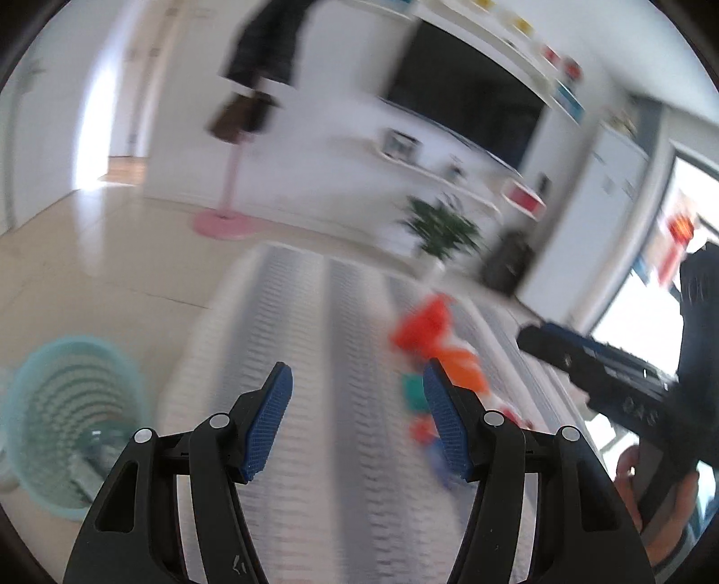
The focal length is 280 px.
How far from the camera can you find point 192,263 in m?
1.040

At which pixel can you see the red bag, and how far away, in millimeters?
(423, 321), 362 millimeters

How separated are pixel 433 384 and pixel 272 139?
5.517ft

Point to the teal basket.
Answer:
[68, 422]

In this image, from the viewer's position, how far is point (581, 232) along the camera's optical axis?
5.062 feet

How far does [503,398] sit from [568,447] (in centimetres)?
39.5

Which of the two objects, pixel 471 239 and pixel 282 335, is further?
pixel 471 239

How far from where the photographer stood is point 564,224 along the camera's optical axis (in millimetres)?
1603

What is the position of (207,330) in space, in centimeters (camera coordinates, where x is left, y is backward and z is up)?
(19.0, -30.6, -4.1)

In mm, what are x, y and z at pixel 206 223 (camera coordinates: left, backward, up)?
(842, -1315, 405)

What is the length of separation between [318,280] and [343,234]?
4.452 feet

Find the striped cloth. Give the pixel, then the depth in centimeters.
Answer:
(315, 342), 35.8 centimeters

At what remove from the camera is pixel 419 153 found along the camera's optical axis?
1.533m

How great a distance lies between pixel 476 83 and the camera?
47.36 inches

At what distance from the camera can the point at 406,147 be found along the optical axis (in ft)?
4.890

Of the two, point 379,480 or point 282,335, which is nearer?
point 379,480

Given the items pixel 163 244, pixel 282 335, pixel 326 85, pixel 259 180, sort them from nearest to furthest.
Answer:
pixel 282 335, pixel 163 244, pixel 326 85, pixel 259 180

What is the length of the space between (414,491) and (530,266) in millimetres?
2219

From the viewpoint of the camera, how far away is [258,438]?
0.074m

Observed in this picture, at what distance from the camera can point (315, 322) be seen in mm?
390
